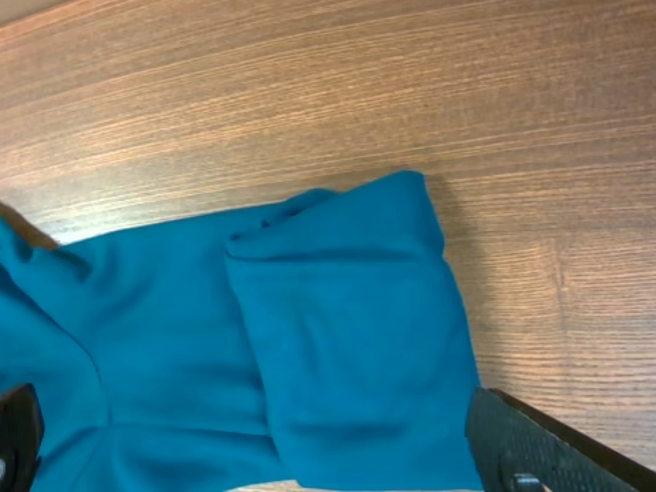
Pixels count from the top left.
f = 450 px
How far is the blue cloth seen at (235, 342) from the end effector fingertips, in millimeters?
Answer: 217 mm
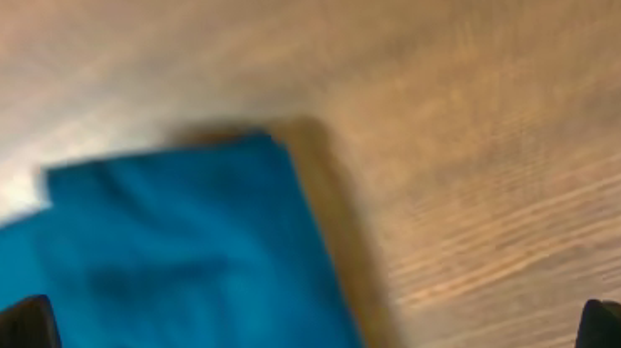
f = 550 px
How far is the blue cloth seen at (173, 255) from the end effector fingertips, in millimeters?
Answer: 175 mm
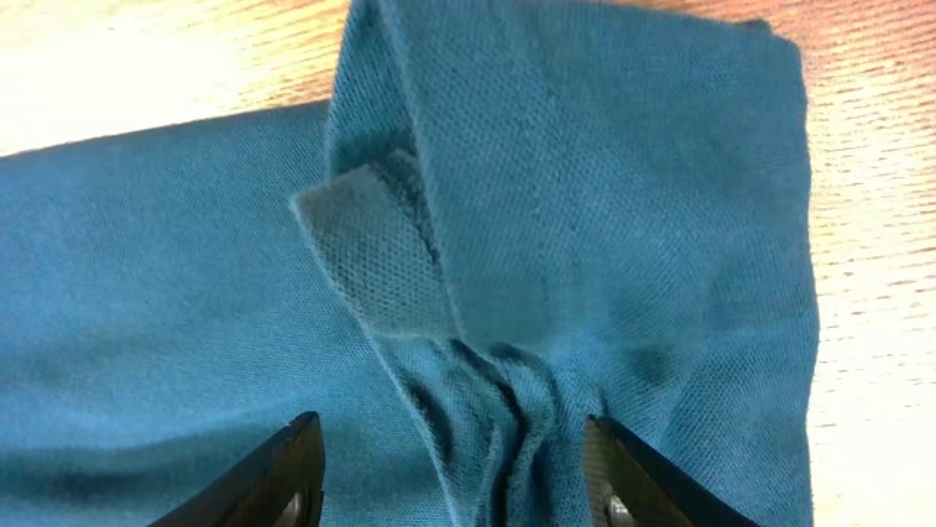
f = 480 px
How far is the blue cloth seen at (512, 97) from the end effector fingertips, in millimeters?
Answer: 72 mm
